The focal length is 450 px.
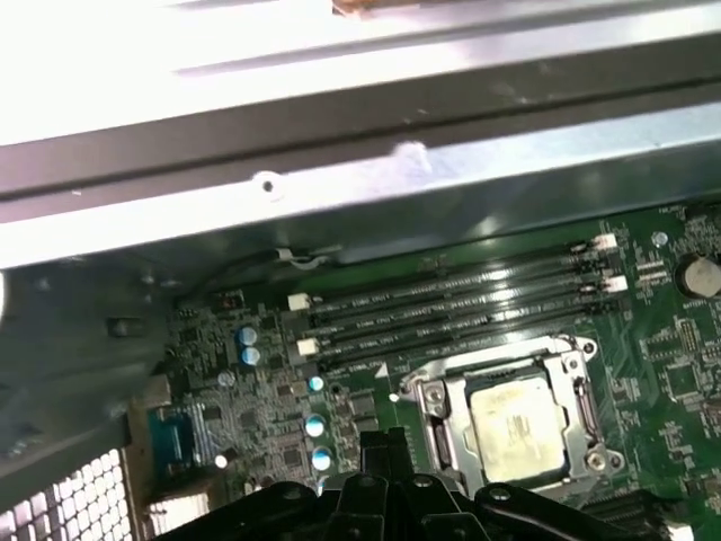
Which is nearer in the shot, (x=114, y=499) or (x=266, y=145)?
(x=266, y=145)

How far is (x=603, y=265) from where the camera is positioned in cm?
21.2

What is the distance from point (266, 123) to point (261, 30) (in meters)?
0.22

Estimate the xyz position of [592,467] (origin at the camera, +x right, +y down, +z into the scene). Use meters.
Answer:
(0.110, 0.090, 0.208)

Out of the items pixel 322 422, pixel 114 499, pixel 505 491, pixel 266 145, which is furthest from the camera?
pixel 322 422

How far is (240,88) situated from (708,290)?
26.6cm

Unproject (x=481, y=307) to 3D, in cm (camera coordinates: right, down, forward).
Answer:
(6.0, 1.6, 21.9)

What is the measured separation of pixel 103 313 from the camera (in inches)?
4.73

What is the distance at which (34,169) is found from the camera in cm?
6.8

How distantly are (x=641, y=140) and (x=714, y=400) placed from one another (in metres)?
0.22

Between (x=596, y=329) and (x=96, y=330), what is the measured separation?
21.7cm

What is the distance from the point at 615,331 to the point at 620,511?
0.279 feet

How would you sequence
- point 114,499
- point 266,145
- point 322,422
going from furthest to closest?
point 322,422, point 114,499, point 266,145

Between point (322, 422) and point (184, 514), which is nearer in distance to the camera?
point (184, 514)

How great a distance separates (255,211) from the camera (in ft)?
0.23

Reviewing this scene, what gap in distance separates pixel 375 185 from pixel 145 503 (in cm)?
17.1

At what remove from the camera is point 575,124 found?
0.07m

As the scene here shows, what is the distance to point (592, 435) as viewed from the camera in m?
0.21

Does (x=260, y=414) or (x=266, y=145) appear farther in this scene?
(x=260, y=414)

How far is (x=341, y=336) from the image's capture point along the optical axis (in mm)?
212

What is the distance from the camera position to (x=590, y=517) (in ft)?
0.32

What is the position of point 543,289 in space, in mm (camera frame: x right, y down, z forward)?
(92, 7, 221)

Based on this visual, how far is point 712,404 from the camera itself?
0.22 meters
